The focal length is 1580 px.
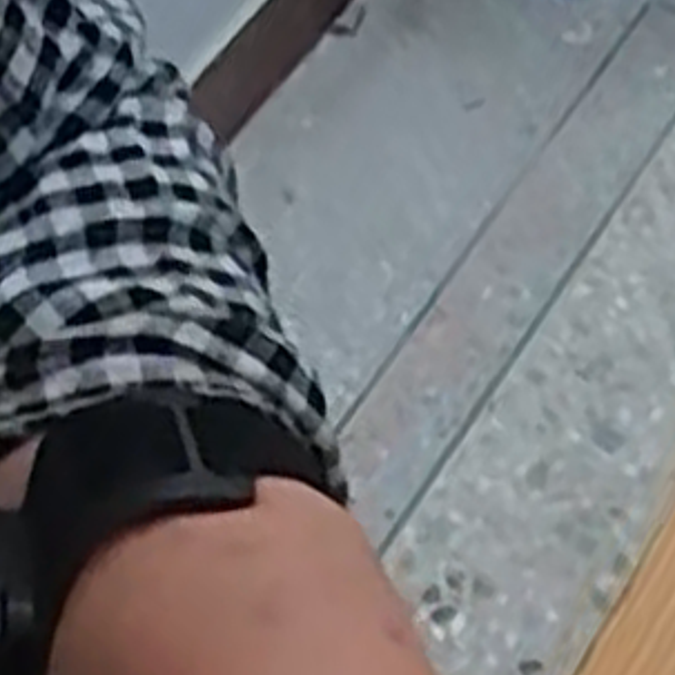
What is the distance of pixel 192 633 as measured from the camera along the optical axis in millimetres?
237

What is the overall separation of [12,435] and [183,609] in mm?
69

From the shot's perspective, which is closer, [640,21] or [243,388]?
[243,388]

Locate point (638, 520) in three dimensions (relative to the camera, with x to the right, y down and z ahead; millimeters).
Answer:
(232, 141, 1201)

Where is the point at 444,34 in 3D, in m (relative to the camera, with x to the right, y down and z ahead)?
(0.113, -0.320, 1.663)

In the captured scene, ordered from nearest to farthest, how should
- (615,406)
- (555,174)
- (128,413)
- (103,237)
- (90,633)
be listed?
(90,633) < (128,413) < (103,237) < (615,406) < (555,174)

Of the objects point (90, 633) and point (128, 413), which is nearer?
point (90, 633)

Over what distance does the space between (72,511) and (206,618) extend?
0.050 metres

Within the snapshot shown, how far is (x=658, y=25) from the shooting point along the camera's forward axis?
1.661 metres

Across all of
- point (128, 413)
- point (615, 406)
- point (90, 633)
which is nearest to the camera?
point (90, 633)

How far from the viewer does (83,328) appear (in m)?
0.299

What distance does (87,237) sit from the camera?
321 millimetres

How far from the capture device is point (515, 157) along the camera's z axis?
155.2 centimetres

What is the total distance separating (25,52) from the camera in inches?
12.76

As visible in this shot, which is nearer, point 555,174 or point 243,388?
point 243,388

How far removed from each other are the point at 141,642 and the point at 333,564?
3.2cm

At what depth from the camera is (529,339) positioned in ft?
4.490

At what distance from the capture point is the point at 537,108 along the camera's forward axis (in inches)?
62.13

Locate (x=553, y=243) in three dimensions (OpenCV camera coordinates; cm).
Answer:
(19.8, -8.6, 143.2)

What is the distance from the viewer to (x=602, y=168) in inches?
59.76

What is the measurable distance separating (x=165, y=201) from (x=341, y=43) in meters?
1.371

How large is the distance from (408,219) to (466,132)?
12.1cm

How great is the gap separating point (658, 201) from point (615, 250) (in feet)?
0.237
